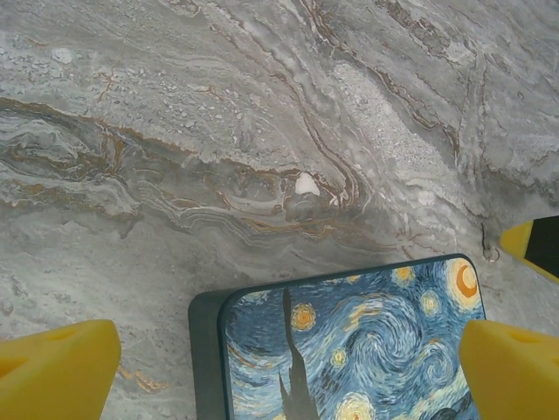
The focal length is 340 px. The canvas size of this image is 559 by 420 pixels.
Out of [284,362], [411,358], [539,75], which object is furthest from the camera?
[539,75]

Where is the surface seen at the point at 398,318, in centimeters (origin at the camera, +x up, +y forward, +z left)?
(-5.9, 18.4, -6.5)

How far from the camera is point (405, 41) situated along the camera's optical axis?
364 mm

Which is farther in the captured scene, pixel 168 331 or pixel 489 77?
pixel 489 77

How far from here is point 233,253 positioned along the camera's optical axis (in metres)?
0.229

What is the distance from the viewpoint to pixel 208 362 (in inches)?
6.34

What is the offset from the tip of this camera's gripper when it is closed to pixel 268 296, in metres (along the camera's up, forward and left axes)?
(-0.004, 0.062, 0.006)

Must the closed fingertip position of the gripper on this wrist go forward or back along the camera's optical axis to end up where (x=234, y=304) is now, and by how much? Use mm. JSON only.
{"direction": "forward", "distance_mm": 54}

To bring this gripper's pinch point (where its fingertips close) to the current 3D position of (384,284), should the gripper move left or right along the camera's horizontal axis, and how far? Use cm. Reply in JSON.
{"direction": "right", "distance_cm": 5.6}

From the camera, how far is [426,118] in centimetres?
35.5

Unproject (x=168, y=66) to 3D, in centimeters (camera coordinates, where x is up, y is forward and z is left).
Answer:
(9.8, 23.3, 7.5)

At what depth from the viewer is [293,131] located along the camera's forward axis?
0.272 m

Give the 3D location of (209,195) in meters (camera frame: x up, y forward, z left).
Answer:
(0.010, 0.229, 0.046)

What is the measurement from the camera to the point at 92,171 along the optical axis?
199 millimetres

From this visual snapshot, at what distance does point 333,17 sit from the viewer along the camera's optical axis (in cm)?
32.0

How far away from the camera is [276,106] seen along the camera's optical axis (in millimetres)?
269

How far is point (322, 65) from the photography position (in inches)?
11.87

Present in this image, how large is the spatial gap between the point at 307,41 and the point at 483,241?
10.60 inches

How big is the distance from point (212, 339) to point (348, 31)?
0.304 m

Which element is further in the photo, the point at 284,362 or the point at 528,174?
the point at 528,174

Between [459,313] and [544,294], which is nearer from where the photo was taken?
[459,313]

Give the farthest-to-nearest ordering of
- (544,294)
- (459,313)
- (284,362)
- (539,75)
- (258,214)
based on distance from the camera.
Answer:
1. (539,75)
2. (544,294)
3. (258,214)
4. (459,313)
5. (284,362)

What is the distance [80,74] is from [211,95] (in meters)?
0.082

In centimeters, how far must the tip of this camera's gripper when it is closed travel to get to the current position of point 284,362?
6.7

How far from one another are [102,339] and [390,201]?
0.268 metres

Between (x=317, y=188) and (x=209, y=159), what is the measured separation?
89 mm

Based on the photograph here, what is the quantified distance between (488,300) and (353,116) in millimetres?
231
